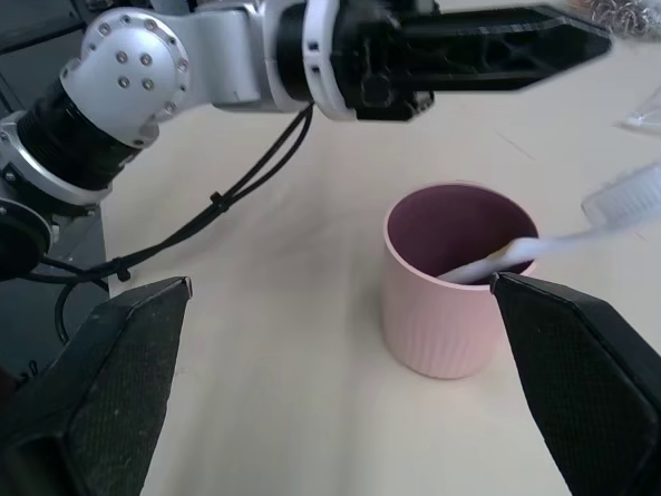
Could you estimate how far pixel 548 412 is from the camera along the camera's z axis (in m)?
0.08

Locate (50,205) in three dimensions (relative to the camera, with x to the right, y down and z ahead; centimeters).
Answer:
(-15.9, -2.4, 24.5)

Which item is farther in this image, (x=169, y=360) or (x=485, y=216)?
(x=485, y=216)

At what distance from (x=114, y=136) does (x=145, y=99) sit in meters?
0.03

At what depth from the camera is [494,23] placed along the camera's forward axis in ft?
0.48

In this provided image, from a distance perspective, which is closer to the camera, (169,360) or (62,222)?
(169,360)

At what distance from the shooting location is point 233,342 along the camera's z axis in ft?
0.99

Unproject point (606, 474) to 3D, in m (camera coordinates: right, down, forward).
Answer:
(0.041, 0.034, 0.065)

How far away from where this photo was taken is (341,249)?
349 mm

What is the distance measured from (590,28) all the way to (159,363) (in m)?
0.16

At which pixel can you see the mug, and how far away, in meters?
[443,287], 0.209 meters

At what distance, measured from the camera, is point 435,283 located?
20.9cm

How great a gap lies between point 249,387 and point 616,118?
1.455 feet

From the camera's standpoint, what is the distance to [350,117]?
0.665 ft

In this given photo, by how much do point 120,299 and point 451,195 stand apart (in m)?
0.20

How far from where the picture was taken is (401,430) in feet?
0.83

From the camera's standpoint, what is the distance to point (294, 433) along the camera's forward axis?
0.26 m
